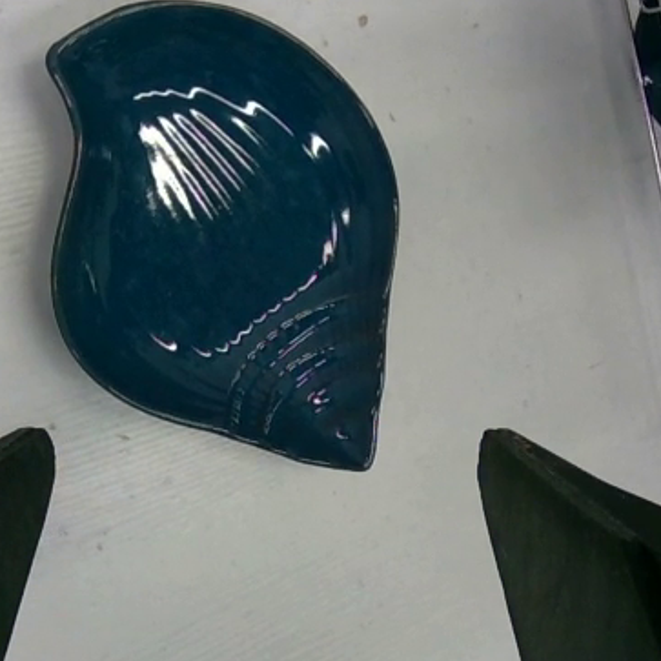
Operator: How far is it, along the gripper's heading, from the fingertips to the shell-shaped dark blue plate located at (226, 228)? (Unit: centimeters) Roughly is fine.
Robot: 13 centimetres.
Operator: Is the shell-shaped dark blue plate sitting left or right of the fingertips?
Robot: Left.
